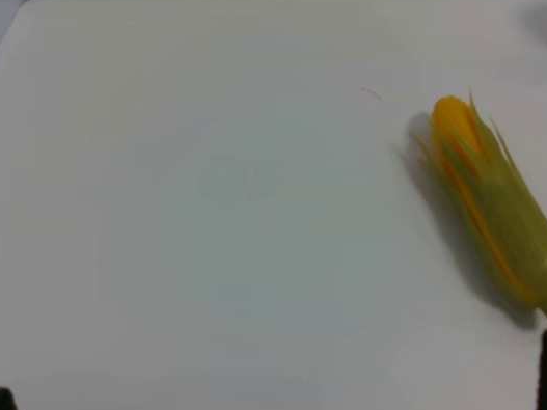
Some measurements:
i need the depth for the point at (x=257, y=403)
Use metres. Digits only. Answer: 0.372
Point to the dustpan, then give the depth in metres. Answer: Not in this picture.
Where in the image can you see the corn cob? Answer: (x=499, y=213)
